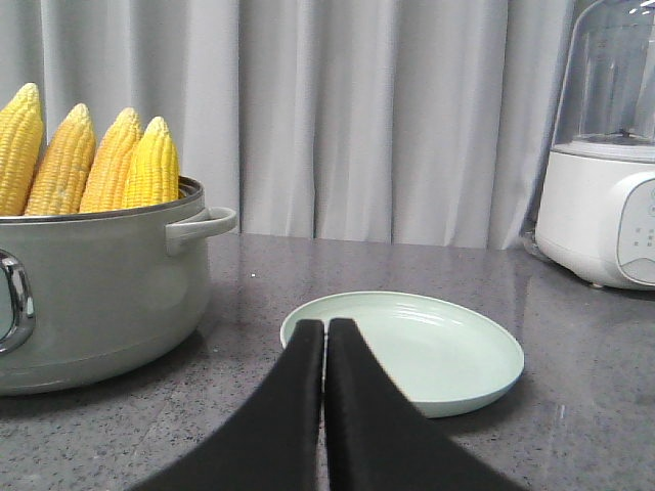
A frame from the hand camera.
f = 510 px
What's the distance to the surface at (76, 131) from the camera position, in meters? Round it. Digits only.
0.50
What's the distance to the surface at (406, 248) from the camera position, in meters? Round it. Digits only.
0.81
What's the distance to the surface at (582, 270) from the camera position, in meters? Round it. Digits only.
0.66
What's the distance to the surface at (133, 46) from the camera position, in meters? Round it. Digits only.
0.77
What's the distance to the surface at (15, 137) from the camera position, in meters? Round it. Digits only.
0.45
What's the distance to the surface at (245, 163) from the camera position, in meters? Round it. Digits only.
0.83
